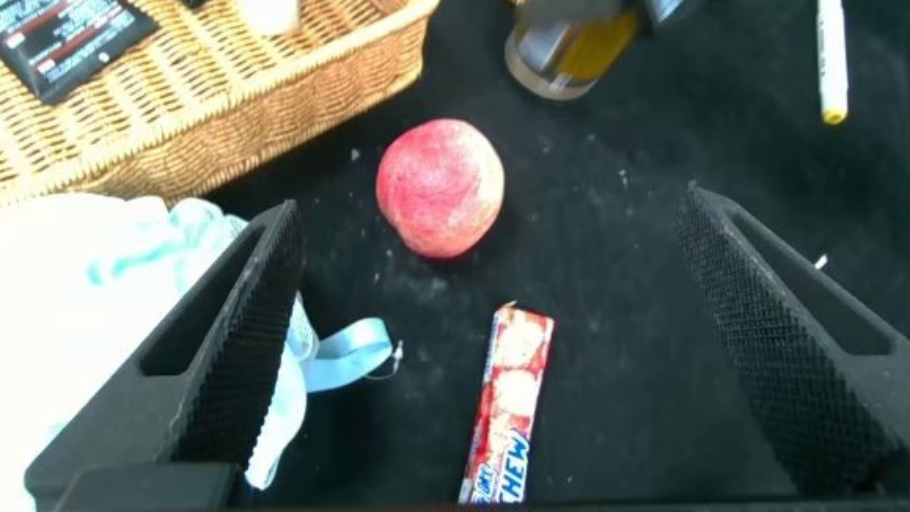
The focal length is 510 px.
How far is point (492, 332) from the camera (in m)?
0.28
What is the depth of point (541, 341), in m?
0.27
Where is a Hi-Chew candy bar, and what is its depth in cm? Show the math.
Pixel: (524, 329)
Edges: (480, 403), (532, 412)
Size in pixels = √((532 − 480)² + (412 − 403)²) = 53 px
Real size ≈ 2.6 cm
Depth = focal length × real size ÷ size in pixels = 510 × 2.6 ÷ 53 = 25.0 cm
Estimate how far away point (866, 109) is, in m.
0.42
